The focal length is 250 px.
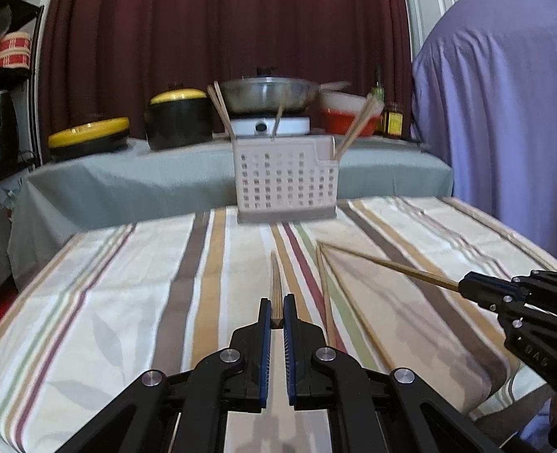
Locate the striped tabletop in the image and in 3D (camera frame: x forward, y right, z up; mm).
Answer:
(108, 296), at (254, -212, -83)

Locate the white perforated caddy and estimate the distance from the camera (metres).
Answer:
[286,180], 0.424 metres

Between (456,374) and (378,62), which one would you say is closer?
(456,374)

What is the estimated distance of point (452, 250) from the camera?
1.132ft

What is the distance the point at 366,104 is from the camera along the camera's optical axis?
357mm

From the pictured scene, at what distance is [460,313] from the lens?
0.716 feet

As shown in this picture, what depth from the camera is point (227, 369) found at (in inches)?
2.58

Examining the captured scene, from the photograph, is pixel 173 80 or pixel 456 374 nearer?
pixel 456 374

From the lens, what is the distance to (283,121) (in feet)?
2.02

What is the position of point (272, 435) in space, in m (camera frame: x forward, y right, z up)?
(0.127, -0.004, -0.140)

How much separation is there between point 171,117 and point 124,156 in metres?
0.17

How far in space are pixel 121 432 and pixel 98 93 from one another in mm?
1278

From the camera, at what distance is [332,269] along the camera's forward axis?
31.2cm

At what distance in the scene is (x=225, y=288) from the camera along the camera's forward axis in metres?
0.28

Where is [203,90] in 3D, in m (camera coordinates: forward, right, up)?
(0.949, -0.321, 0.596)

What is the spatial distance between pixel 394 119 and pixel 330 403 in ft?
2.83

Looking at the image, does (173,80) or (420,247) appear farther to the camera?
(173,80)

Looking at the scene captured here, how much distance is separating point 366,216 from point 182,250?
34.5cm

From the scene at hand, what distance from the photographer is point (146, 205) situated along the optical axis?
21.63 inches
